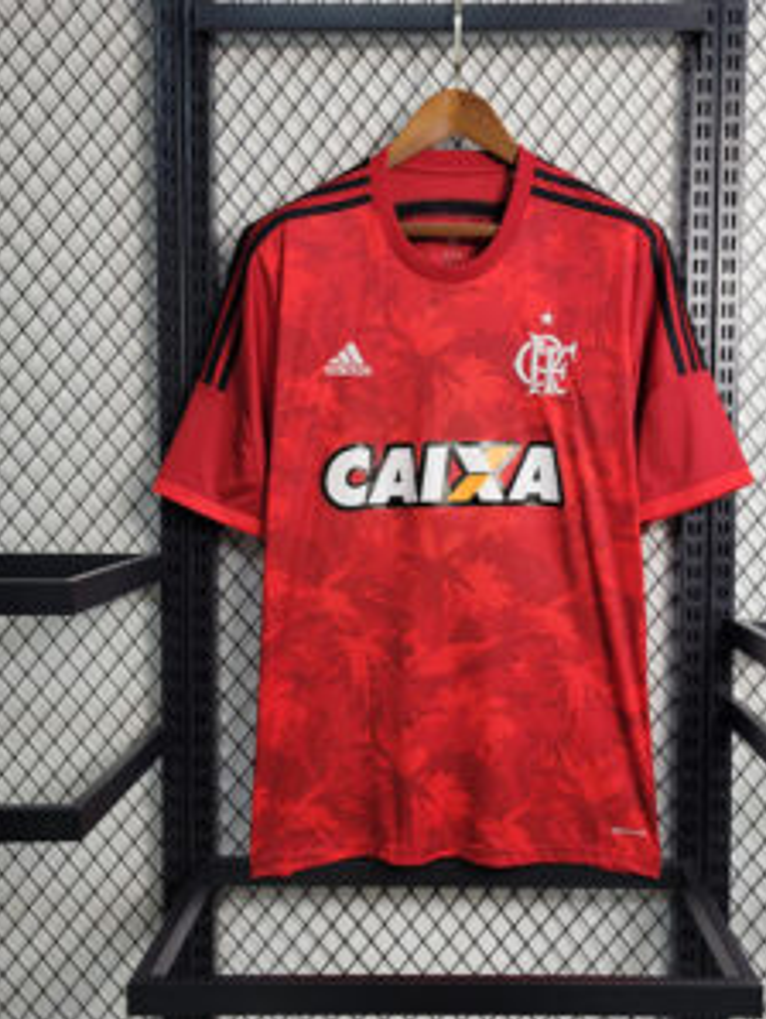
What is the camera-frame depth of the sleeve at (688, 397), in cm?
111.0
